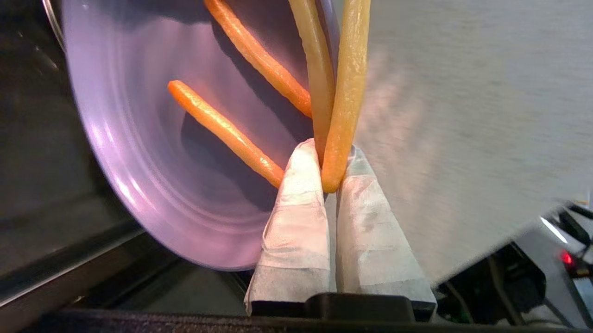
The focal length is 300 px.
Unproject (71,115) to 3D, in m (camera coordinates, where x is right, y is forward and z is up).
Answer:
(-0.240, 0.314, 0.054)

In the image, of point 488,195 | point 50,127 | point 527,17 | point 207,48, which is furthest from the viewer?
point 50,127

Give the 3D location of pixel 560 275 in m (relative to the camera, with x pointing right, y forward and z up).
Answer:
(0.208, 0.233, -0.086)

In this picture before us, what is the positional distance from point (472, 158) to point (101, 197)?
0.340 m

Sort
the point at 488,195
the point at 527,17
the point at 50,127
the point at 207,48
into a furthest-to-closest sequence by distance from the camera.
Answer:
1. the point at 50,127
2. the point at 488,195
3. the point at 527,17
4. the point at 207,48

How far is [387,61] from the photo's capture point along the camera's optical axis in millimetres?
258

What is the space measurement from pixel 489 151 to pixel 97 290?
334 mm

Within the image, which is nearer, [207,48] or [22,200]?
[207,48]

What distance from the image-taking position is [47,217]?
0.257m

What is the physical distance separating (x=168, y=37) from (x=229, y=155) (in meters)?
0.081

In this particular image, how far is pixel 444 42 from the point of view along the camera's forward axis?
0.235 metres

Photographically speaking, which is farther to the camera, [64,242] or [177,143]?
[64,242]

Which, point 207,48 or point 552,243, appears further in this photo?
point 552,243

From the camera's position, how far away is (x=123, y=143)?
196mm

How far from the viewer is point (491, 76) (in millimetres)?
226

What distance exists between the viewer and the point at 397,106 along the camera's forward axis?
265mm

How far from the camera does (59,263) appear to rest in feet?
0.771

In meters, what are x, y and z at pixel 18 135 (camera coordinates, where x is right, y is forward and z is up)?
(-0.260, 0.277, 0.030)

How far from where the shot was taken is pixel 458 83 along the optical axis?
238 mm

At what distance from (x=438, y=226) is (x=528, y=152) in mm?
96

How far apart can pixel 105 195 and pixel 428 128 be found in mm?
309

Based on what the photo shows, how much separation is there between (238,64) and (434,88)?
16.7 centimetres

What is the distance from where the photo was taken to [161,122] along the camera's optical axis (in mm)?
198
